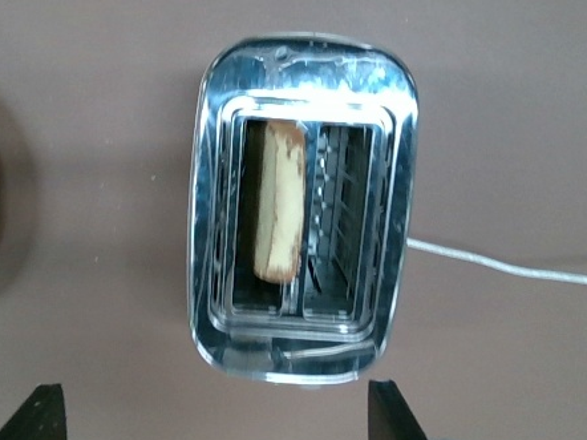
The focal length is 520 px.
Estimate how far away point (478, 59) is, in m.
0.507
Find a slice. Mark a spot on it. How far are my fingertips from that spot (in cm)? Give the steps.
Where the fingertips would meet: pixel (217, 391), depth ≈ 16.4 cm
Slice: pixel (276, 235), depth ≈ 34.7 cm
Ahead = object depth − fingertip depth = 34.7 − 16.4 = 18.3 cm
Right of the fingertips ≈ 2.8 cm
Down from the fingertips ≈ -3.8 cm
Distance = √(ahead² + right² + down²) = √(18.3² + 2.8² + (-3.8)²) = 18.9 cm
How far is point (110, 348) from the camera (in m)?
0.575
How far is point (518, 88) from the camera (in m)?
0.511
